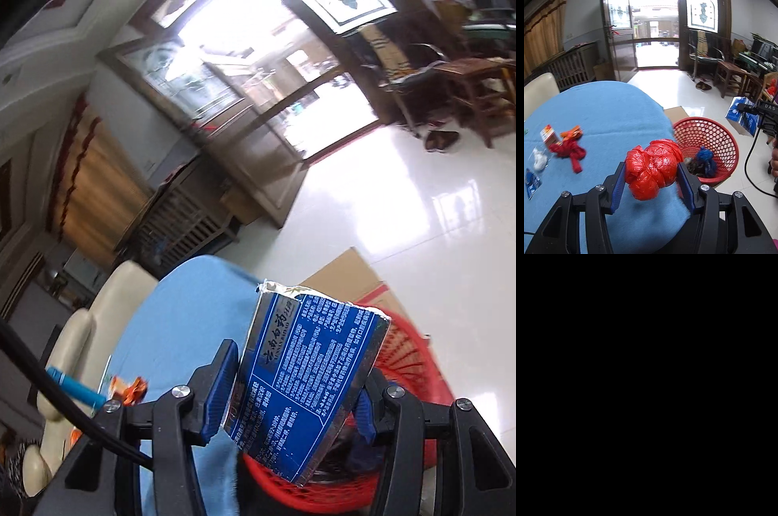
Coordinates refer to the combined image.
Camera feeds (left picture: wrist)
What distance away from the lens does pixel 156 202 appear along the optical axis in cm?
215.2

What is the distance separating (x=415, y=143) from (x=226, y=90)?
1.601 metres

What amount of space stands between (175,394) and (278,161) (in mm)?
2175

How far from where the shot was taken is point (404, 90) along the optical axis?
1.118m

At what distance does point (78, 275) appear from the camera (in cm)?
387.3

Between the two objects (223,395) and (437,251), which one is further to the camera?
(437,251)

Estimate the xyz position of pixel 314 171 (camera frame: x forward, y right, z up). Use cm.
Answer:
(219.4, 52.1, 83.5)

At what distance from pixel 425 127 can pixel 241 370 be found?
211.9 centimetres

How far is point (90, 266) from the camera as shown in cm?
411.7

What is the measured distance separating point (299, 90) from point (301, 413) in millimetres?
2531

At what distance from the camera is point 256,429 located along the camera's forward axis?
0.302ft

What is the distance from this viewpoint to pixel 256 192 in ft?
5.742

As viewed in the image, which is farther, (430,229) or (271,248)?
(271,248)

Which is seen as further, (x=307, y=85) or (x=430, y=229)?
(x=307, y=85)

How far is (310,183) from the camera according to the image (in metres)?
2.076

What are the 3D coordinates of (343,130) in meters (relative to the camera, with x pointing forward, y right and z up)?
(2.194, 0.847, 1.354)

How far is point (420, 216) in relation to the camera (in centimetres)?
96.3
